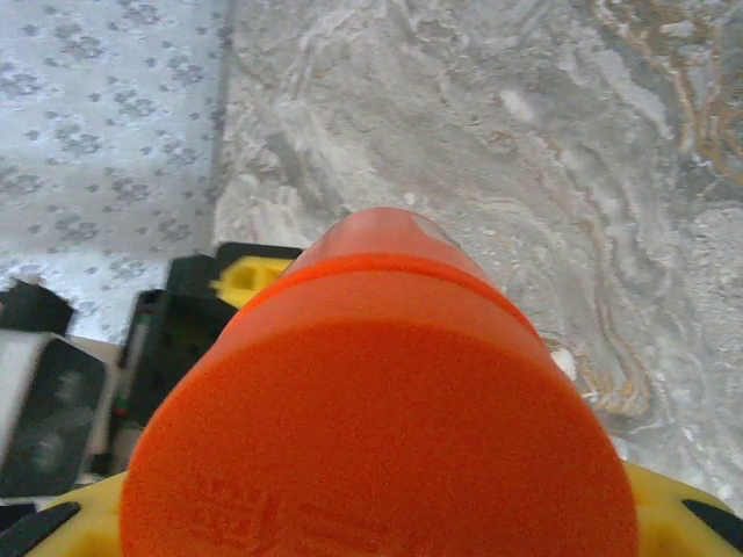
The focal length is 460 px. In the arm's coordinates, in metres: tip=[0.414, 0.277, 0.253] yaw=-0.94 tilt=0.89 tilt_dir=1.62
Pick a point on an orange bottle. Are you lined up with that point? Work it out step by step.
Orange bottle: pixel (380, 409)
Going straight down, the gripper lands at: (674, 335)
Gap right in the picture ≈ 0.033 m (measured parallel to the ground, though from here the point appears left of the landing spot)
Gap up in the picture ≈ 0.022 m (measured parallel to the ground, though from here the point appears below the landing spot)
Picture right, in the arm's axes = (cos(yaw), sin(yaw)) = (cos(-0.94), sin(-0.94)) = (0.590, -0.808)
Picture up, in the arm's axes = (-sin(yaw), cos(yaw)) = (0.808, 0.590)
Move = gap right × picture right + gap up × picture up = 0.033 × (0.590, -0.808) + 0.022 × (0.808, 0.590) = (0.037, -0.014) m
Target = tip + move = (0.414, 0.277) + (0.037, -0.014) = (0.451, 0.263) m
Distance to move = √(0.037² + (-0.014)²) = 0.040 m
Lined up (within 0.02 m)? 0.040 ≥ 0.02, so no
